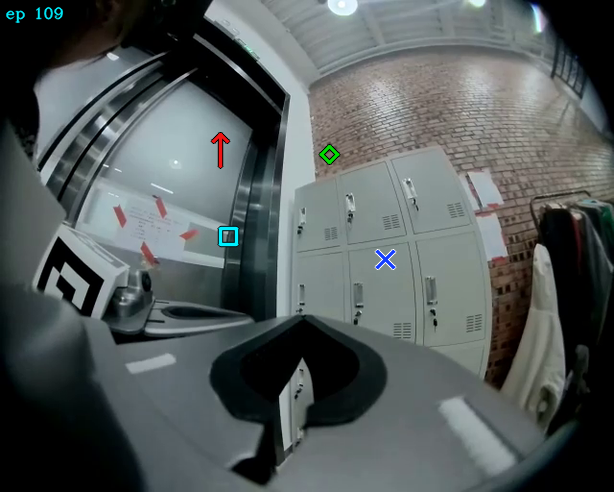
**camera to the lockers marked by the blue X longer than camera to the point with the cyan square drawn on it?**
nope

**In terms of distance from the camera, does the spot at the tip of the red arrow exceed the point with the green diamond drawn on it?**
nope

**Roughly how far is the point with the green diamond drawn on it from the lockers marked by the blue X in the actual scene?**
A string stretched from the point with the green diamond drawn on it to the lockers marked by the blue X would measure 1319 millimeters.

